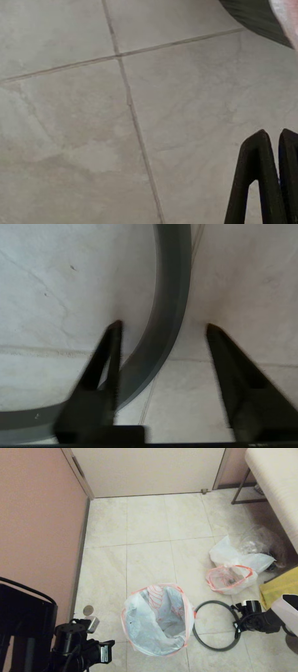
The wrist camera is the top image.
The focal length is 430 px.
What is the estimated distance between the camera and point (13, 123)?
0.402 m

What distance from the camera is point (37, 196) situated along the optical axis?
0.419 m

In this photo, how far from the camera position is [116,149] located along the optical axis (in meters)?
0.419

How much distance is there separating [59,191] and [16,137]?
0.062 meters

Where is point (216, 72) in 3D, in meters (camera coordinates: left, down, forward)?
(-0.065, -0.038, 0.416)

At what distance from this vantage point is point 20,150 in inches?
16.02

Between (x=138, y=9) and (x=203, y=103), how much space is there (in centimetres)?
10.4

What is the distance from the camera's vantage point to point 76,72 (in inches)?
15.69

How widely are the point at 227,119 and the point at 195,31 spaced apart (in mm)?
92

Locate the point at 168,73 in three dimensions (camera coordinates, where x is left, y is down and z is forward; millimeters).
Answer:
(-19, -35, 410)

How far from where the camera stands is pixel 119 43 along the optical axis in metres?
0.398

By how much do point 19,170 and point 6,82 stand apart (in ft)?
0.259

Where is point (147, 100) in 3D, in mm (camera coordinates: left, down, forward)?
(1, -10, 412)

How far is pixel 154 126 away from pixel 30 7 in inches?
5.65

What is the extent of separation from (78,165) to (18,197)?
0.198 ft

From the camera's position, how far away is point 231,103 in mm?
425

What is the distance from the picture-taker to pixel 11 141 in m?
0.404

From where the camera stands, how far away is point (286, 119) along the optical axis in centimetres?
44.3
